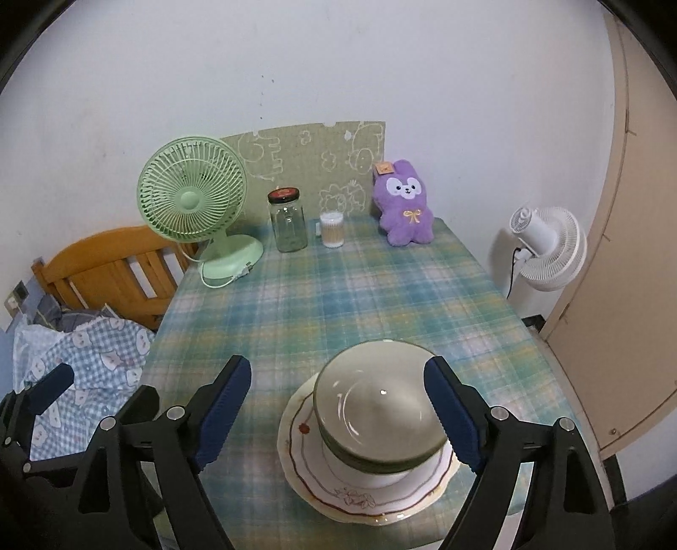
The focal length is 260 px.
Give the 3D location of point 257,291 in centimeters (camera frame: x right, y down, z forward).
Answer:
(-15.9, 0.4, 50.6)

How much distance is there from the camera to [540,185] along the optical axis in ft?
2.171

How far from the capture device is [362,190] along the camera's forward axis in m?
0.661

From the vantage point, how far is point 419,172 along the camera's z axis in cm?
63.7

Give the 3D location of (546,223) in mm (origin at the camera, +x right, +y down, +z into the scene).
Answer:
(633, -201, 581)

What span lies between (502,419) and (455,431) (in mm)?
19

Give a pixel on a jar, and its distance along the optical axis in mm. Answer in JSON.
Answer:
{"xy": [289, 220], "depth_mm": 539}

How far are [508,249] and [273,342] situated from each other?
908 millimetres

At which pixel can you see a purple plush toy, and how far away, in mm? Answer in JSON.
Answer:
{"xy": [405, 209], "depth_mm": 568}

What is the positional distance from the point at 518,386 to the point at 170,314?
650 mm

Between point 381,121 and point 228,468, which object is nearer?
point 228,468

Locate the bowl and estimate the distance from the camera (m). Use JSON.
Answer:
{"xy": [378, 405], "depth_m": 0.202}

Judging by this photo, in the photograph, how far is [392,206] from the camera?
1.896 ft

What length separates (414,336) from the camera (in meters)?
0.399

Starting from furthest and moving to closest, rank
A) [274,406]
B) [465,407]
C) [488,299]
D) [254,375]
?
[488,299]
[254,375]
[274,406]
[465,407]

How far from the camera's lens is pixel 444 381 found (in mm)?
95

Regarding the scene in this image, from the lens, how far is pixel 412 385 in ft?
0.730

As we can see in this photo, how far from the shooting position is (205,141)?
345 mm

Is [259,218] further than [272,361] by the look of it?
Yes

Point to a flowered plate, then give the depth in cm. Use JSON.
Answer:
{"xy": [359, 485], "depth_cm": 21.5}

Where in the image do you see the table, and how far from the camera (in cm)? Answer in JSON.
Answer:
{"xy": [338, 297], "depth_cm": 48.1}

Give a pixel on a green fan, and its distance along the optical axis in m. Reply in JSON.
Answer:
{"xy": [193, 200], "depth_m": 0.382}

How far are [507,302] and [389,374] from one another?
35.9cm
